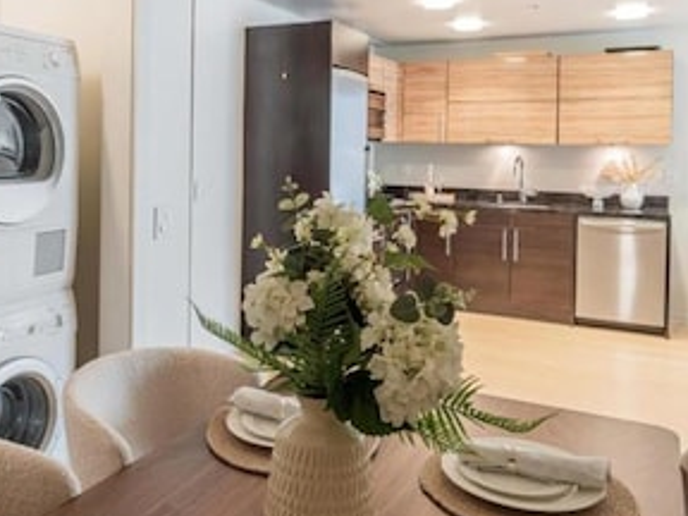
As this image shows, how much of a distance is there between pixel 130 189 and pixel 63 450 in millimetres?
909

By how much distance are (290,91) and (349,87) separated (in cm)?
43

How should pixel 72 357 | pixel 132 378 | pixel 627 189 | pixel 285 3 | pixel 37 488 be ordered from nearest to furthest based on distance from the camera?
pixel 37 488 → pixel 132 378 → pixel 72 357 → pixel 285 3 → pixel 627 189

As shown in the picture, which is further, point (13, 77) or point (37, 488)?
point (13, 77)

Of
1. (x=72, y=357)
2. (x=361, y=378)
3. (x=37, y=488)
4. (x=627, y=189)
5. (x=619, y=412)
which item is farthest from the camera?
(x=627, y=189)

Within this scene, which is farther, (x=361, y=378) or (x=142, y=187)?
(x=142, y=187)

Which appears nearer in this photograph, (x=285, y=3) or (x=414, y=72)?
(x=285, y=3)

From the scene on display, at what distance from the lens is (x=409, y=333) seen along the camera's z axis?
91 cm

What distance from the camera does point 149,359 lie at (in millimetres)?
1739

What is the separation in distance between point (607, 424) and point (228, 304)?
2.92 meters

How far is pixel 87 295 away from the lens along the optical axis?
2.53 meters

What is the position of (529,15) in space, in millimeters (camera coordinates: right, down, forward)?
(1299, -1743, 4820)

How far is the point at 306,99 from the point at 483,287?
243 centimetres

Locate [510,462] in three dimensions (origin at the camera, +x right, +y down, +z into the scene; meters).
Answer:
(0.28, 0.34, 1.29)

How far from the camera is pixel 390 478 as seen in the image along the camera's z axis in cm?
130

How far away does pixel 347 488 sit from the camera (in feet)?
3.28

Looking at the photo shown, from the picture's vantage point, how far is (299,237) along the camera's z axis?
0.98m

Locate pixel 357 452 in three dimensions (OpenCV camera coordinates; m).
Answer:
(0.01, 0.27, 1.02)

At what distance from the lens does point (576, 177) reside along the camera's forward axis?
5.90 m

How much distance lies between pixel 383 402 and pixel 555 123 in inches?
199

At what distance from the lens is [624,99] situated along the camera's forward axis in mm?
5331

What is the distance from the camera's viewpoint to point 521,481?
127 centimetres

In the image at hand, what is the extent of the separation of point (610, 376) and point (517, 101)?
92.3 inches
